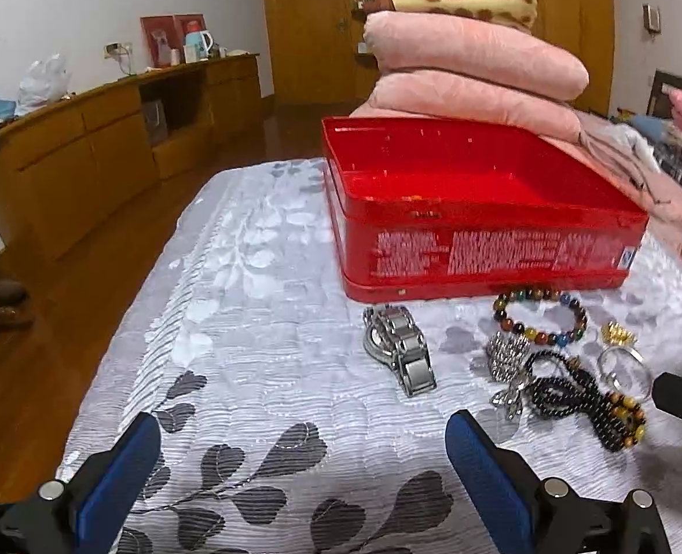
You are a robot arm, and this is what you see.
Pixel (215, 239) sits 28.1 centimetres from the camera.
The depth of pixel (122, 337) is 19.3 centimetres.
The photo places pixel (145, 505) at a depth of 11.0 centimetres.
